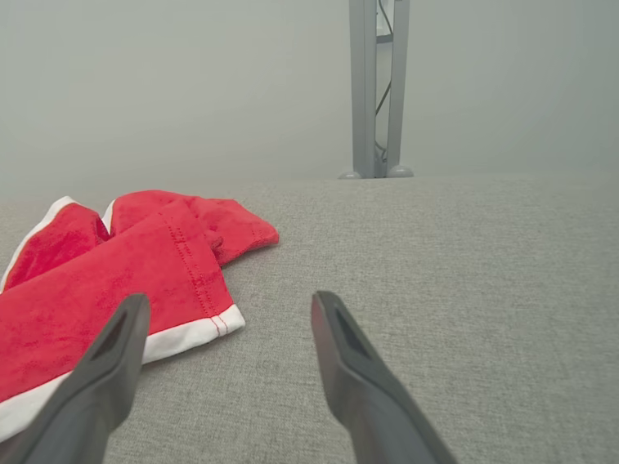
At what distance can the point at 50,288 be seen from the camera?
0.189 metres

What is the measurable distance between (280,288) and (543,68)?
518 mm

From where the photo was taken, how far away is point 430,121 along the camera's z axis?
2.109 feet

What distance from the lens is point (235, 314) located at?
0.696 feet

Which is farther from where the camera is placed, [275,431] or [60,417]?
[275,431]

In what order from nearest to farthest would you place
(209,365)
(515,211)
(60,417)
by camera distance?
1. (60,417)
2. (209,365)
3. (515,211)

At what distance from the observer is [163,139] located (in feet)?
2.201

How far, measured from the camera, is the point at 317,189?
15.13 inches

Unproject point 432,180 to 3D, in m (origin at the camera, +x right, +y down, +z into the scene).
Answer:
(0.103, -0.043, 0.383)

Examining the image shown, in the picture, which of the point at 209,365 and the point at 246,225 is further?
the point at 246,225

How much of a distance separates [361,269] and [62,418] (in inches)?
8.34

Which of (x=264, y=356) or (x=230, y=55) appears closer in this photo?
(x=264, y=356)

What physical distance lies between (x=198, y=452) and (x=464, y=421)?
0.109 meters

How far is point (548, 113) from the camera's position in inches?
24.32

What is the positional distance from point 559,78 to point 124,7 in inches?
23.20

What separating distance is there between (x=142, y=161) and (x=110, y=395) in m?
0.697

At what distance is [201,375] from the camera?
7.52 inches

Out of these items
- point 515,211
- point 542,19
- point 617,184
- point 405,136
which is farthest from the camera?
point 405,136

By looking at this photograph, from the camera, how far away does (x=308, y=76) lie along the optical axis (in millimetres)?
609

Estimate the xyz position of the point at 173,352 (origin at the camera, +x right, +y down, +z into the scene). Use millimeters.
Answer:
(-69, 62, 195)

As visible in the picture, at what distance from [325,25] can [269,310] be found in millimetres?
471

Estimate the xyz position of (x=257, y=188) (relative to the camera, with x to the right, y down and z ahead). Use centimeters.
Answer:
(-5.1, -4.2, 39.2)

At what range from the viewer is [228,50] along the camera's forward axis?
1.951ft
